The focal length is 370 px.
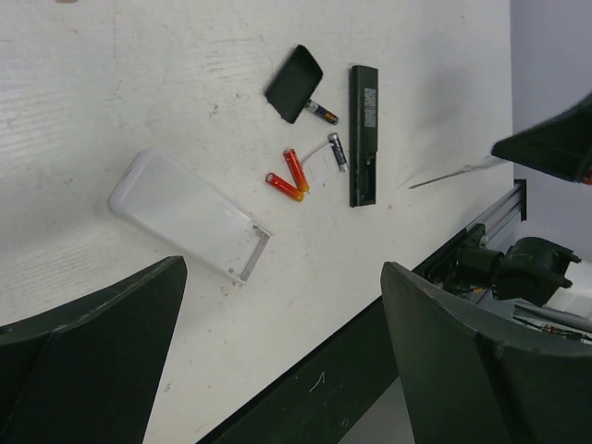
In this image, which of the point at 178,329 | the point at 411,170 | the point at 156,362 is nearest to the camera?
the point at 156,362

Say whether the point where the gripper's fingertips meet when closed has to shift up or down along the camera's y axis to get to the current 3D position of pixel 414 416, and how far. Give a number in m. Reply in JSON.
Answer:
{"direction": "down", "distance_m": 0.040}

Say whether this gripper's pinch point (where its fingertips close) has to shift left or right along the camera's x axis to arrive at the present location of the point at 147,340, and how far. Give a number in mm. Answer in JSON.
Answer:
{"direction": "left", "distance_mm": 41}

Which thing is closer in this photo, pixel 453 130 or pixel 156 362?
pixel 156 362

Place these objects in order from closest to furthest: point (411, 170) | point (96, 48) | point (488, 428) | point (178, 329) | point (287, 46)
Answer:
point (488, 428)
point (96, 48)
point (178, 329)
point (287, 46)
point (411, 170)

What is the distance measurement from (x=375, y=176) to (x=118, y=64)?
0.28m

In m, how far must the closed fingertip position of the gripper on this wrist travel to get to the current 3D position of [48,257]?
0.17

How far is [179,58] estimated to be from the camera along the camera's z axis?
0.878ft

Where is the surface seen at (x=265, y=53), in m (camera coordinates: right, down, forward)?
(-0.024, -0.151, 0.315)

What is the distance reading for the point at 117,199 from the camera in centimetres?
24.5

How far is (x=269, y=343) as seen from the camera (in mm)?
357

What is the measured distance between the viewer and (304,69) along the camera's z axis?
340 mm

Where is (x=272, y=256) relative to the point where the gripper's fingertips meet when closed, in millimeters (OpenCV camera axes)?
(-16, 12, 197)

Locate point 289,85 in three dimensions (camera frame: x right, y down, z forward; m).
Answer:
(-0.004, -0.128, 0.331)

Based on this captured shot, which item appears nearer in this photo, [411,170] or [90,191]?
[90,191]

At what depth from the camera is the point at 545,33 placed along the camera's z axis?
0.63 metres

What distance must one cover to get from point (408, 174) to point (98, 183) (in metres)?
0.37

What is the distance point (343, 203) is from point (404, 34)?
0.23m

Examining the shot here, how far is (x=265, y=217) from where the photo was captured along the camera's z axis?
33.6cm

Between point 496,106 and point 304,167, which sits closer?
point 304,167

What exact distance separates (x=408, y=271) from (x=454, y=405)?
53 mm

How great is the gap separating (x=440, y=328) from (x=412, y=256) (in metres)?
0.44

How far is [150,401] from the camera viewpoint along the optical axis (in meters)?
0.12

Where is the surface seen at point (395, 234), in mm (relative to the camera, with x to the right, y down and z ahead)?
(133, 11, 478)

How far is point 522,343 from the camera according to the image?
69 millimetres

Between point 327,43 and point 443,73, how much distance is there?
0.772 ft

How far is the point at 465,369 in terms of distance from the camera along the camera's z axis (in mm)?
76
